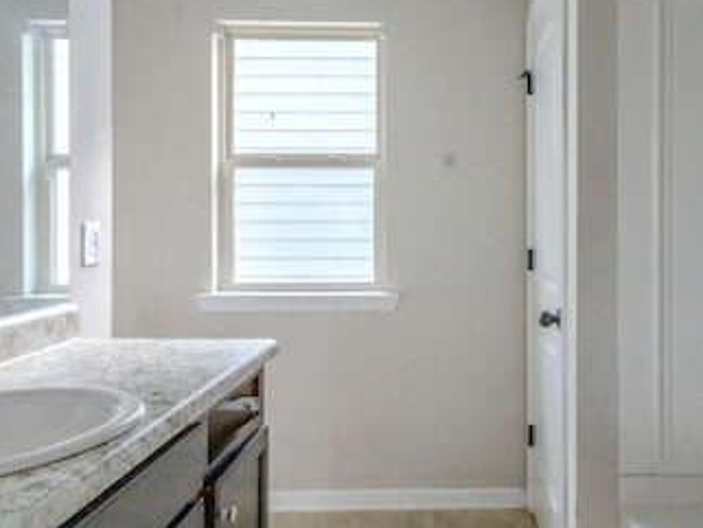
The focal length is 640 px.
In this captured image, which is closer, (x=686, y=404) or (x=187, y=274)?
(x=686, y=404)

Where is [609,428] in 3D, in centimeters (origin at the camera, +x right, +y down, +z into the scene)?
(71, 45, 166)

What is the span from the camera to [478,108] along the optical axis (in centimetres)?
262

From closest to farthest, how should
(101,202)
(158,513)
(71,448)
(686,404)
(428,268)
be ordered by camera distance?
(71,448) < (158,513) < (686,404) < (101,202) < (428,268)

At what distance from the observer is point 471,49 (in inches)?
103

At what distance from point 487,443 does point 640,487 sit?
3.48ft

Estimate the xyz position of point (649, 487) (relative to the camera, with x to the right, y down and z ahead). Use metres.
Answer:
(0.81, 0.61, 1.64)

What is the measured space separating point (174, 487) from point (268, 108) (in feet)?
6.40

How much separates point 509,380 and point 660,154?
1.32 metres

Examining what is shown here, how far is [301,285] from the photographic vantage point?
2.84m

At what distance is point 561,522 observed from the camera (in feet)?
6.26

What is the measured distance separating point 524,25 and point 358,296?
1.35 metres

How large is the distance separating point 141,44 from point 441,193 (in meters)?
1.38

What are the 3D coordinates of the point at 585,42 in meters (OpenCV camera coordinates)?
(0.64, -0.60, 1.63)

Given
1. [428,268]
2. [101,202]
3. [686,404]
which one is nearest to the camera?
[686,404]

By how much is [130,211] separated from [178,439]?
1.77 meters

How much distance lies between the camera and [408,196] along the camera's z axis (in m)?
2.69

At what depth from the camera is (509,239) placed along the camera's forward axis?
2627mm

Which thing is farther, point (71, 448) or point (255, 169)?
point (255, 169)

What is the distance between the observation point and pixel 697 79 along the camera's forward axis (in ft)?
5.21

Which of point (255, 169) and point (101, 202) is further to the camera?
point (255, 169)

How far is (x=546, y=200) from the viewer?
2141 millimetres

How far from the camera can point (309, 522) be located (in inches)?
107
